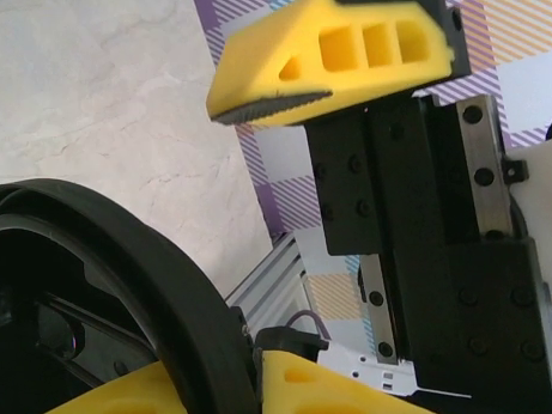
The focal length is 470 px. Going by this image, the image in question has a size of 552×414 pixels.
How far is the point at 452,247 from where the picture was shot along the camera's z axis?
15.5 cm

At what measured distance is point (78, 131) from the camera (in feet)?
1.43

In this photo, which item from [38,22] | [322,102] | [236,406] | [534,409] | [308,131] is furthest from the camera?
[38,22]

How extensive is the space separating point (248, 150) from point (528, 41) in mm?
413

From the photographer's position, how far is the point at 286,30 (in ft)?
0.34

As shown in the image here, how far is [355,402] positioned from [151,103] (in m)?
0.51

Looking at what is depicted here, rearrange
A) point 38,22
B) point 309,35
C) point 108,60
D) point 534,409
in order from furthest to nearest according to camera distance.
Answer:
point 108,60 > point 38,22 > point 534,409 > point 309,35

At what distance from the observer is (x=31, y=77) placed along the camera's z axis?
15.68 inches

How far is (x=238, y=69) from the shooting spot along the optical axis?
0.11 meters

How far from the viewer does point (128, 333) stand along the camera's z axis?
92 mm

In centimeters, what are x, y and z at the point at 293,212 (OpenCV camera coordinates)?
(2.9, 0.9, 79.6)

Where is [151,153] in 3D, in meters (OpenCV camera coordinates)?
(-0.142, -0.061, 0.524)

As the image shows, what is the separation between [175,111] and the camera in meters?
0.57

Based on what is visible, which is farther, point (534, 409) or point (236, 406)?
point (534, 409)

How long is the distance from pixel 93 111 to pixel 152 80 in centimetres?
10.9

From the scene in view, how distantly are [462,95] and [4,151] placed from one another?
0.55 m

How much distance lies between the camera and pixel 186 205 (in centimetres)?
56.7

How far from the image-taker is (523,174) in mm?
149

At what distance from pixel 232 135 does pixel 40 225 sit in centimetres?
62.0

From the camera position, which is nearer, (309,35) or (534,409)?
(309,35)

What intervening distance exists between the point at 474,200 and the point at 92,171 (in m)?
0.38

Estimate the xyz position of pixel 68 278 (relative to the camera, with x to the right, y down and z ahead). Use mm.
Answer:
(-47, 16, 103)

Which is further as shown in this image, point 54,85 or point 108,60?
point 108,60
